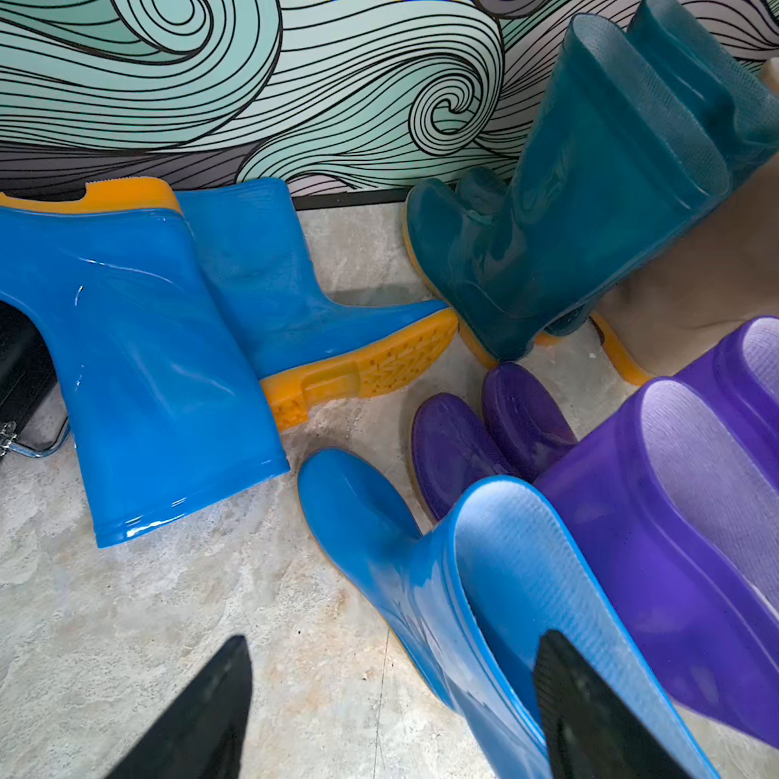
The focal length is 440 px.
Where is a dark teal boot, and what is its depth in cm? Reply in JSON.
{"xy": [621, 171], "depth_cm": 29.7}
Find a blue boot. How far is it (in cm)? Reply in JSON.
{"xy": [89, 263], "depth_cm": 36.1}
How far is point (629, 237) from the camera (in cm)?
31.2
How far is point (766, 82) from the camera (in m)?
0.339
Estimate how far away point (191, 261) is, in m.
0.400
